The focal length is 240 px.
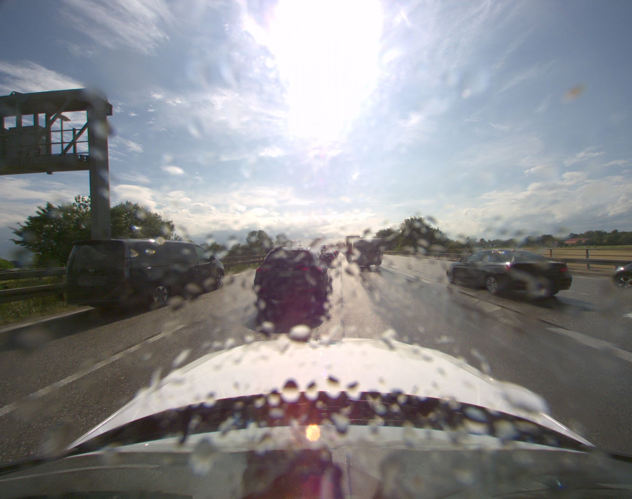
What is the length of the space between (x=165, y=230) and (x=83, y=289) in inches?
1498

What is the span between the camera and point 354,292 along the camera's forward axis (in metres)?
8.18

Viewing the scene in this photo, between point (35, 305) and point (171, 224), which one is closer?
point (35, 305)

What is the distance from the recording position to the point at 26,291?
6.05m

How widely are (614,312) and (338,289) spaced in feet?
22.7

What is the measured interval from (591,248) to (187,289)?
21039 millimetres

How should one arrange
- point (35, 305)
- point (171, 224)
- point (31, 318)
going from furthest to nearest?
point (171, 224), point (35, 305), point (31, 318)

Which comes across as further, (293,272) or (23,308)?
(23,308)

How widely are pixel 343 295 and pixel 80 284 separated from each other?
6729mm

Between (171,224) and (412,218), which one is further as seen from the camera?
(412,218)

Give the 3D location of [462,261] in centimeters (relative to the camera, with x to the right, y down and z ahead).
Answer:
(536, 49, 893)

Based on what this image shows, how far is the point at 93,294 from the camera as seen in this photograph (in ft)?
17.8

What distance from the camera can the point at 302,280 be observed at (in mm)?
5496

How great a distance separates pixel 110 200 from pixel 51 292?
461cm

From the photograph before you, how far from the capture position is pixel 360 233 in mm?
44023

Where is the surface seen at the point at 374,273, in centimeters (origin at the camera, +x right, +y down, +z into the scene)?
(333, 156, 1449)

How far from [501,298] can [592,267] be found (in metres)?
12.4

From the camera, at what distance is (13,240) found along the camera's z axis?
2723 centimetres

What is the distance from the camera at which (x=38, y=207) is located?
27.6 meters

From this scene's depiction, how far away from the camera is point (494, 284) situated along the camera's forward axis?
23.9 feet

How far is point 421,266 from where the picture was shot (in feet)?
63.9

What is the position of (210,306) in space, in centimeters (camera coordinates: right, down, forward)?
(-317, 165, 681)

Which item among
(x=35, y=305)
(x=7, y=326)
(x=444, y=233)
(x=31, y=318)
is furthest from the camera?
(x=444, y=233)
